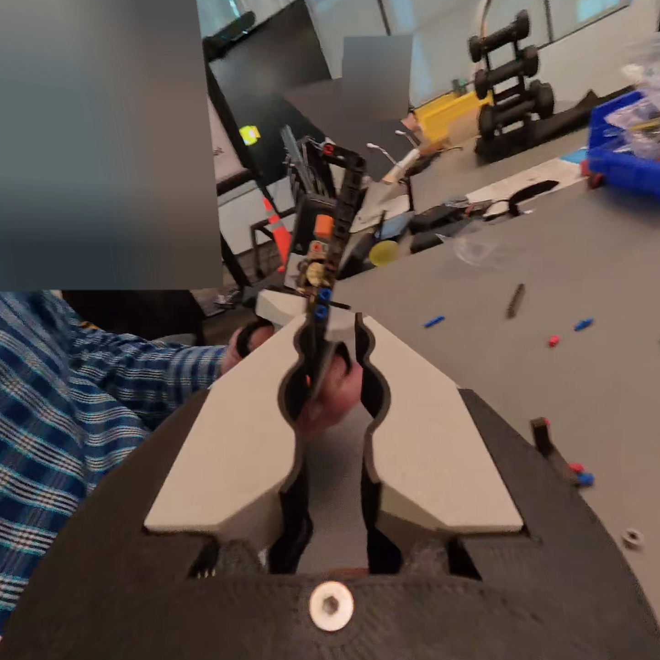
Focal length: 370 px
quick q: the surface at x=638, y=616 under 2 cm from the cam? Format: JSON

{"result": false}

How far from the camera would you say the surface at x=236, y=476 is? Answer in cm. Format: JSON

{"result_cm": 7.0}

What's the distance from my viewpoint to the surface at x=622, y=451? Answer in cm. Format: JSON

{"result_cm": 20.9}

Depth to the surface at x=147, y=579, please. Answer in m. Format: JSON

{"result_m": 0.054}

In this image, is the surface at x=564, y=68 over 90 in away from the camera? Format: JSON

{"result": true}

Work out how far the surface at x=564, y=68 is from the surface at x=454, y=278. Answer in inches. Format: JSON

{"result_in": 198.1}

